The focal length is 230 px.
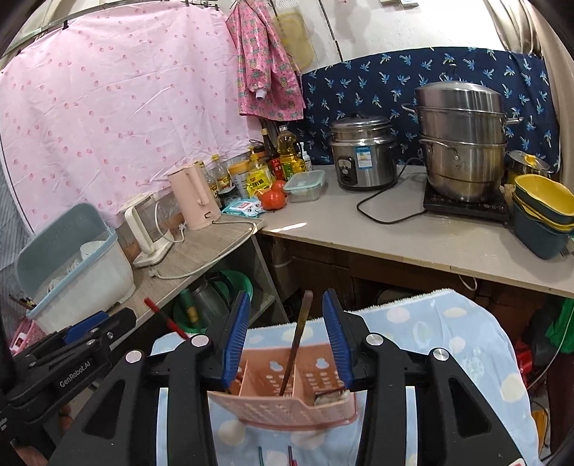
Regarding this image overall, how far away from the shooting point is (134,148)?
0.69 m

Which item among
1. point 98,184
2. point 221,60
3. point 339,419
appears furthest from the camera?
point 221,60

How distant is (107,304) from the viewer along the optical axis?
48.4 cm

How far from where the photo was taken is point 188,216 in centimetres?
81.7

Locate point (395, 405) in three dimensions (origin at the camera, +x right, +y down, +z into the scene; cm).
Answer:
(3.0, 4.7, 4.4)

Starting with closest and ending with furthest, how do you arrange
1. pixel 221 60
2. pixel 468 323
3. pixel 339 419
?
pixel 339 419
pixel 468 323
pixel 221 60

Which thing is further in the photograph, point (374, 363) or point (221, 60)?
point (221, 60)

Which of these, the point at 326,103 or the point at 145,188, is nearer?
the point at 145,188

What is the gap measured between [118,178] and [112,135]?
168 millimetres

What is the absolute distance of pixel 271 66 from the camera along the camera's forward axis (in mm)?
857

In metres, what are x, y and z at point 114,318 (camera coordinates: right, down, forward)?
(-0.135, 0.065, 0.131)

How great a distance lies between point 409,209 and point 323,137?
2.229 ft

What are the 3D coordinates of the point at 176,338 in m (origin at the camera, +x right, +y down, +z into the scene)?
(-0.259, 0.245, 0.447)

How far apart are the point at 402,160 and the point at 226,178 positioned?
0.82 m

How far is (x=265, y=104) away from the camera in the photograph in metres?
0.99

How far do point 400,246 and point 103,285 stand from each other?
2.569 feet

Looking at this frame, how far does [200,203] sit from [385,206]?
0.63 m

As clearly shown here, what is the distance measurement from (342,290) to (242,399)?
2.384 ft

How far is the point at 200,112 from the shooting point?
0.89 meters

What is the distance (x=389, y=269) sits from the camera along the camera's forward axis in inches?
24.02

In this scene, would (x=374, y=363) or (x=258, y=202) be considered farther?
(x=258, y=202)

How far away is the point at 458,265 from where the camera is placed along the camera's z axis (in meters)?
0.39

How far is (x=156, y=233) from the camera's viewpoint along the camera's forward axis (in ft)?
2.36
